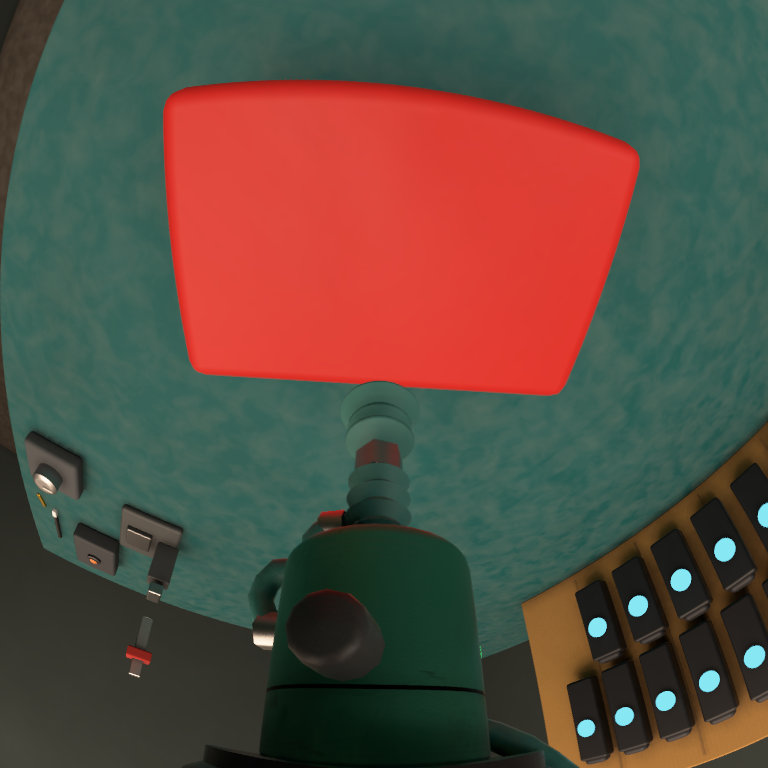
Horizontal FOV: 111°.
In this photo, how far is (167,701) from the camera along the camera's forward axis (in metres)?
1.386

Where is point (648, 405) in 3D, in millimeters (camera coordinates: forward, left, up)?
(547, -430, -35)

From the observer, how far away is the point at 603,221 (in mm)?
226

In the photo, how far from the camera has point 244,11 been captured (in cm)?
23.6

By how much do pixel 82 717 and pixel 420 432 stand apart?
2.247 metres

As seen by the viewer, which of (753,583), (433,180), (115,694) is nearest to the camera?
(433,180)

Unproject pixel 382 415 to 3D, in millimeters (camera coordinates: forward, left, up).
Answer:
(108, 0, -9)

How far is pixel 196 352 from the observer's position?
0.923ft

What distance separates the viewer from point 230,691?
162.6 cm

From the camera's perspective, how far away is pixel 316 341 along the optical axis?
28.0 cm

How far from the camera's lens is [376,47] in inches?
10.63

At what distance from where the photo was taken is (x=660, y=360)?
493 mm

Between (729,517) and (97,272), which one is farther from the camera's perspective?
(729,517)

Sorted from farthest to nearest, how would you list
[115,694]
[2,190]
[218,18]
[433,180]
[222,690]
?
1. [222,690]
2. [115,694]
3. [2,190]
4. [218,18]
5. [433,180]

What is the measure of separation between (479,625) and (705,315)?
114.9cm

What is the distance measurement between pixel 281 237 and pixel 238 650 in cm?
243.2

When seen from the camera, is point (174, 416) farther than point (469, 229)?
Yes

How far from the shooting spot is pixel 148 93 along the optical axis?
0.272 meters

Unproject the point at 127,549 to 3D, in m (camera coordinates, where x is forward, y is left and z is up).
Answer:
(0.797, 0.647, -0.418)

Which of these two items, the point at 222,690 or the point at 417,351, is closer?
the point at 417,351

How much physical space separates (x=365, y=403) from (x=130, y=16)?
457 millimetres

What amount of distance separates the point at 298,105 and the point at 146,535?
2.754 feet

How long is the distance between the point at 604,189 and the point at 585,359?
319mm
